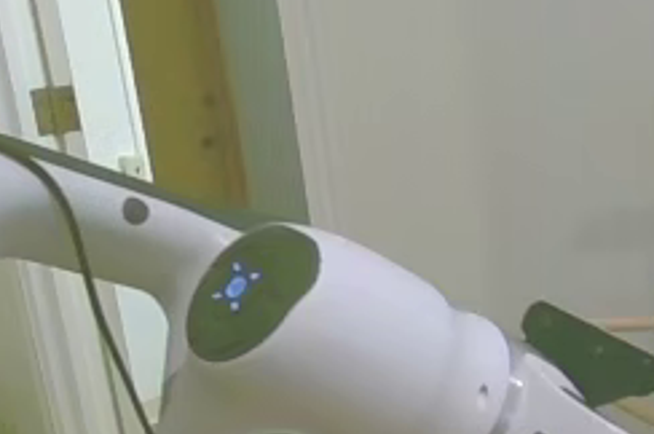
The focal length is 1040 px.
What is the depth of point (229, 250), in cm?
46.6
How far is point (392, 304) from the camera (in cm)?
44.9
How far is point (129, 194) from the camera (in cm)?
52.7
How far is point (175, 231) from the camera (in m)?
0.54
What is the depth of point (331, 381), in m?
0.44
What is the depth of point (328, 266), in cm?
43.7
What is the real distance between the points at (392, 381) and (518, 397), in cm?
7.3
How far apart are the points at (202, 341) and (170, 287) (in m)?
0.12
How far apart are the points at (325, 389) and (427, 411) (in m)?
0.05
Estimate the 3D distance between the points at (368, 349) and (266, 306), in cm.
4.7
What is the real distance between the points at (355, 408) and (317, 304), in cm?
5.3
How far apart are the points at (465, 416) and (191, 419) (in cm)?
12.7
